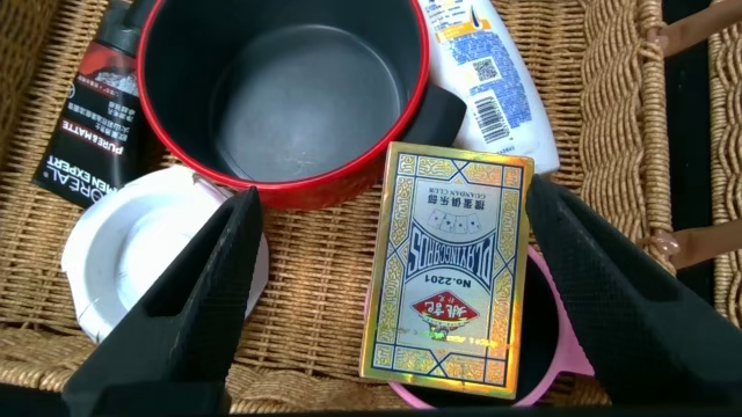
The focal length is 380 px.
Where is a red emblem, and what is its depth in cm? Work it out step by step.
Position in the image: (445, 307)
Edge pixels: (435, 295), (456, 326)
Apparent size = √((456 - 435)² + (326 - 295)²) = 37 px
True size ≈ 1.5 cm
Depth = focal length · true size / apparent size = 380 · 1.5 / 37 = 15.4 cm
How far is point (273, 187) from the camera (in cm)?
16.7
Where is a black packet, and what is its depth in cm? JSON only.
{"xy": [99, 110], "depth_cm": 22.2}
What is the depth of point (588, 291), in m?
0.088
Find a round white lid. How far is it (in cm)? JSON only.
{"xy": [139, 261], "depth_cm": 20.5}
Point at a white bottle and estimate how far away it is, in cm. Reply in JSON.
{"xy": [493, 75], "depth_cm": 21.9}
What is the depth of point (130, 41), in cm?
21.9
